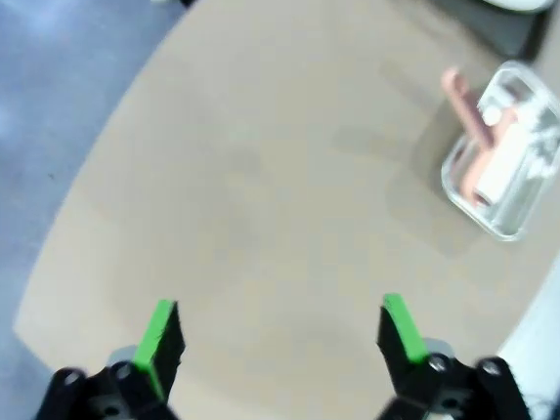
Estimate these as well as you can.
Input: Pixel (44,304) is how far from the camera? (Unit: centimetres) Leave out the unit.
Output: 42.9
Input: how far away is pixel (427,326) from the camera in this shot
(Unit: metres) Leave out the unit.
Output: 0.396
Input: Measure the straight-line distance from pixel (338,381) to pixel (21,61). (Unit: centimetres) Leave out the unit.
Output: 186.5
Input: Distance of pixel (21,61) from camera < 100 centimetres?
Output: No.
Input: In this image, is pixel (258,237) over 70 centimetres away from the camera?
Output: No.
